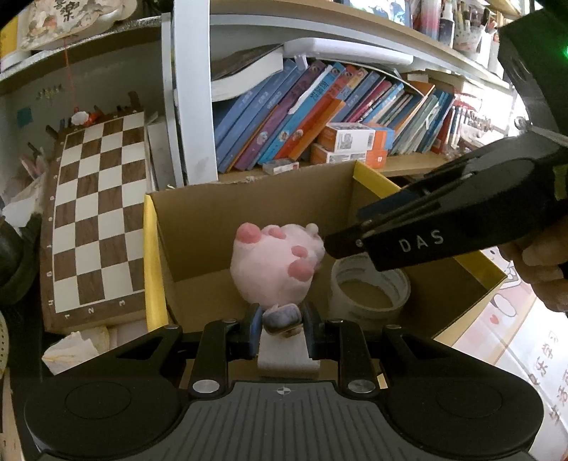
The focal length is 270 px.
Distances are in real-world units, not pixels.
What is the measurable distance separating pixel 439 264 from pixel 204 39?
1.093 ft

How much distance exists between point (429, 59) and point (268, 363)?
0.703m

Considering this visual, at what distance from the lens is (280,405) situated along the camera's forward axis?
5.4 cm

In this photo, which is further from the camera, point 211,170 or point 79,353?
point 211,170

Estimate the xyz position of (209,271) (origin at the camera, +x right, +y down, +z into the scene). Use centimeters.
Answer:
(-8.9, 3.1, 30.2)

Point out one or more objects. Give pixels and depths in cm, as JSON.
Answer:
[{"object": "open cardboard box", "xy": [199, 227], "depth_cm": 25.9}, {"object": "chessboard", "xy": [96, 213], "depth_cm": 23.2}, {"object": "white block", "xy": [288, 358], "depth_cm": 19.9}, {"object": "pink plush toy", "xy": [275, 264], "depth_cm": 22.5}]

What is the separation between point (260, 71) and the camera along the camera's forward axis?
0.304 m

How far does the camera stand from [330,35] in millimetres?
442

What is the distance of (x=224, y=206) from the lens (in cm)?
25.8

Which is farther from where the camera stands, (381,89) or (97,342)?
(381,89)

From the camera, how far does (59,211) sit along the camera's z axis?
0.220 metres

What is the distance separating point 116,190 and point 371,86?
1.540ft

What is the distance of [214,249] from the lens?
28.4 cm

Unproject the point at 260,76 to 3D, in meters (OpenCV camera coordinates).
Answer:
(-0.034, -0.231, 0.309)

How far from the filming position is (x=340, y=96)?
0.424 meters

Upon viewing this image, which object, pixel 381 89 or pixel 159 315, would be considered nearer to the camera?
pixel 159 315

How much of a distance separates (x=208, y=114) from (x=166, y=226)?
0.460 feet

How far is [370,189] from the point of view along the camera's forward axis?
0.282 metres
